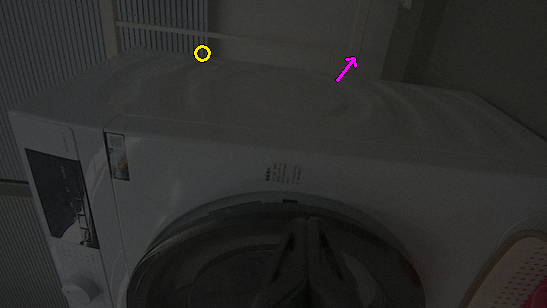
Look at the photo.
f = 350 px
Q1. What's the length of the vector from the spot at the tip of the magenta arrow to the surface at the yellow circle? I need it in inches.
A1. 21 inches or so.

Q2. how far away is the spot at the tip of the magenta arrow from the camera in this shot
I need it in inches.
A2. It's roughly 45 inches from the lens.

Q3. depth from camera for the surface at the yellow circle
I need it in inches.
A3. The surface at the yellow circle sits about 50 inches away.

